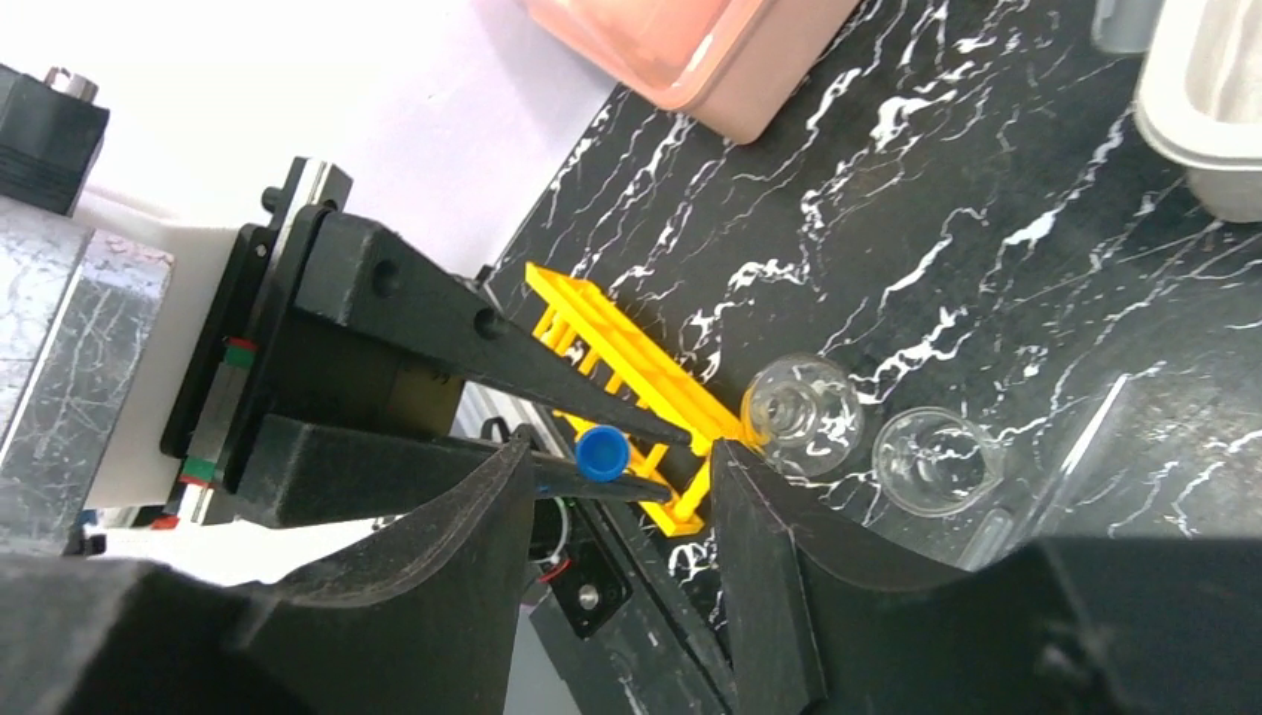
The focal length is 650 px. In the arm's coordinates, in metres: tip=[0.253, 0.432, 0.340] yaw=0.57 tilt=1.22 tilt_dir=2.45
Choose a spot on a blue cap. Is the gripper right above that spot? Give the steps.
Blue cap: at (601, 450)
Where the gripper would land: (944, 488)
Offset right in the image ≈ -0.004 m
Offset up in the image ≈ -0.002 m
Image right, in the arm's axes = (cos(yaw), sin(yaw)) = (cos(0.57), sin(0.57)) = (0.842, 0.540)
Image up, in the arm's axes = (-sin(yaw), cos(yaw)) = (-0.540, 0.842)
Move = offset right · image right + offset up · image up = -0.004 · (0.842, 0.540) + (-0.002) · (-0.540, 0.842) = (-0.002, -0.004) m
Goal = tip + move = (0.253, 0.432) + (-0.002, -0.004) = (0.251, 0.428) m
Length of the move = √((-0.002)² + (-0.004)²) = 0.004 m
Lined up (within 0.02 m)? 0.004 < 0.02, so yes
